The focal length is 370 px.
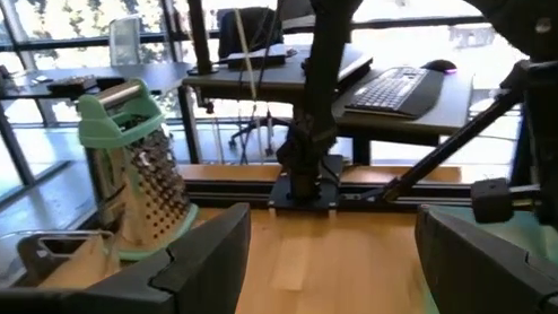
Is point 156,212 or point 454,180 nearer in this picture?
point 156,212

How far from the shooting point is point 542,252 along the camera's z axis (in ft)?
1.613

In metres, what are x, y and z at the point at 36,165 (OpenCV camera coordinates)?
(-2.086, 0.073, 3.244)

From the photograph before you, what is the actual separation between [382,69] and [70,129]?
3787mm

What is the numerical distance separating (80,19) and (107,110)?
11.911ft

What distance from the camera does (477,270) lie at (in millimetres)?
73

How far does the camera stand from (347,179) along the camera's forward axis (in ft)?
2.408

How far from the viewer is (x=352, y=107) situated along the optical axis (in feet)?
2.940

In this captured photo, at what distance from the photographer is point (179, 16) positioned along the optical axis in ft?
11.149

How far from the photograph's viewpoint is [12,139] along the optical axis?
2743 mm

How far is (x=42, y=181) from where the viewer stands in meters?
2.968

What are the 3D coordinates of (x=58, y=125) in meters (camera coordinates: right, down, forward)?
(-2.345, -0.330, 3.993)

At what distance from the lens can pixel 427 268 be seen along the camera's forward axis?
0.314 ft

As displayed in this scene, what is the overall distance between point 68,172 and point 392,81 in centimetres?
290.1

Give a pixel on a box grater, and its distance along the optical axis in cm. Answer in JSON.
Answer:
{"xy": [137, 164], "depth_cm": 53.4}

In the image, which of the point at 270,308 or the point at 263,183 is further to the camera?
the point at 263,183

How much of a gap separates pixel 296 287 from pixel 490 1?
0.406 meters
